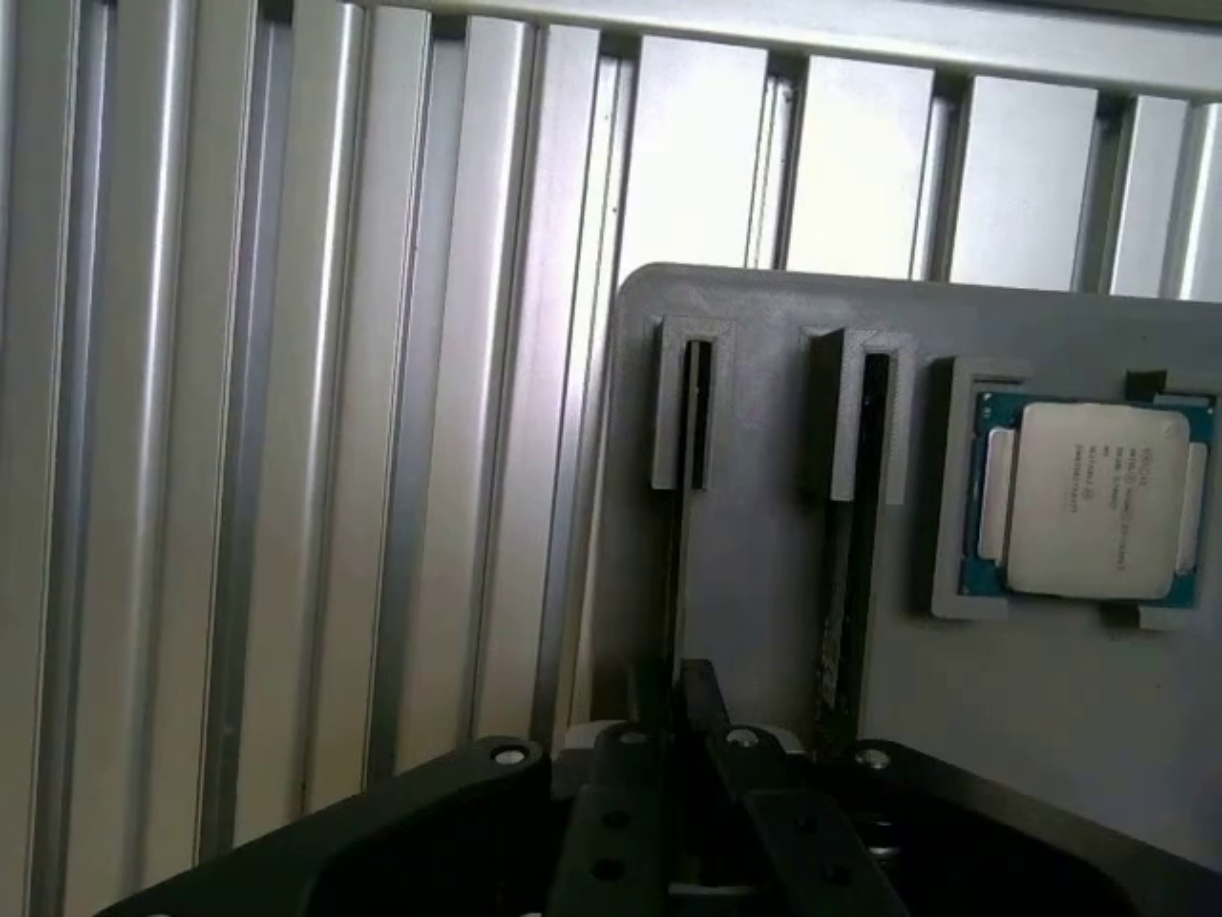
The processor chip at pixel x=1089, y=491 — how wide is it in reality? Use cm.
5.1 cm
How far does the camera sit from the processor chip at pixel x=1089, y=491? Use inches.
6.3 in
